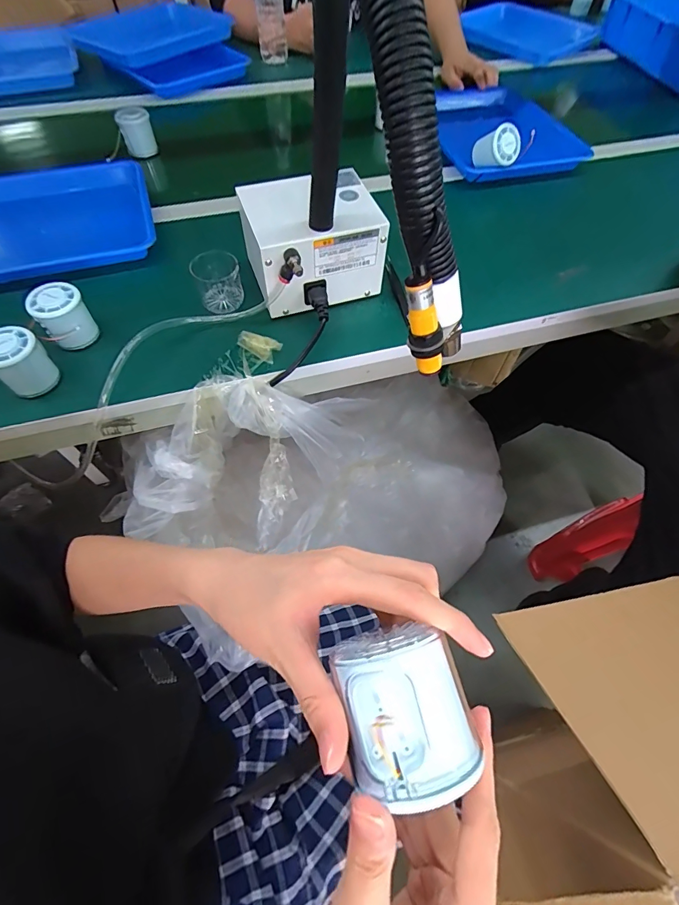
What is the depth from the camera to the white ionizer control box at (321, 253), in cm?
53.2
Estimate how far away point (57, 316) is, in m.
0.467
